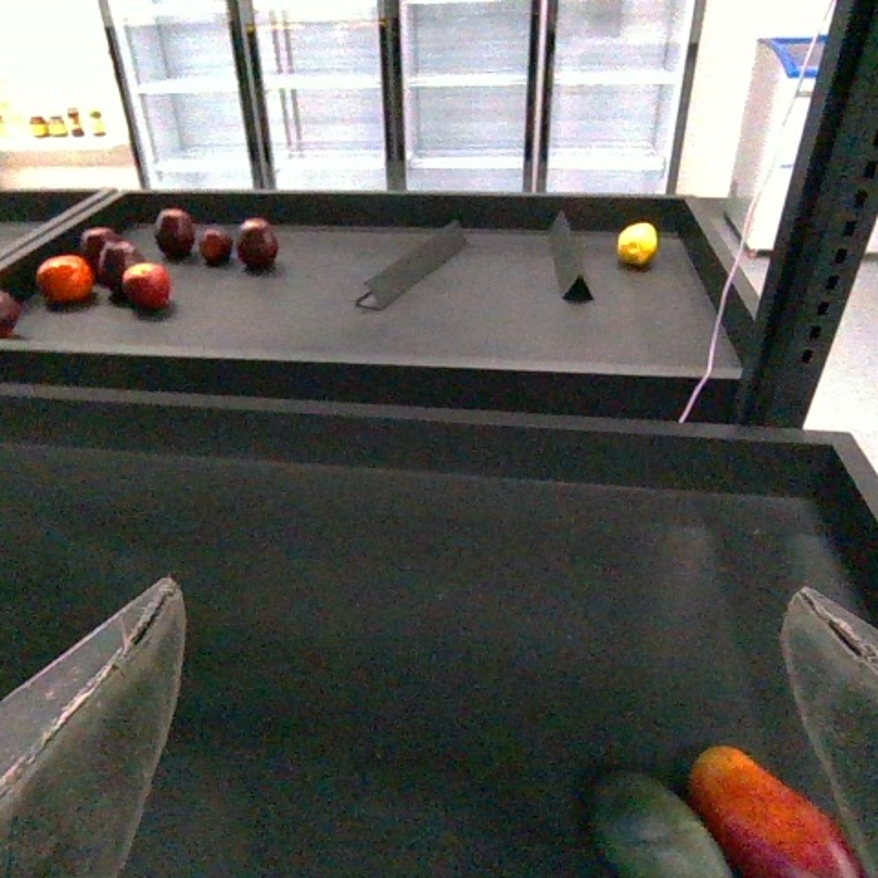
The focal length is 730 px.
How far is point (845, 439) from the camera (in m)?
0.729
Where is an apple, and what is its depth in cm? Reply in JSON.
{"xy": [147, 286], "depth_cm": 117.7}
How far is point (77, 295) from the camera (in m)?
1.223
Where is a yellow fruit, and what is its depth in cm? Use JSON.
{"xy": [639, 244], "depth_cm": 128.2}
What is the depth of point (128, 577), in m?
0.676
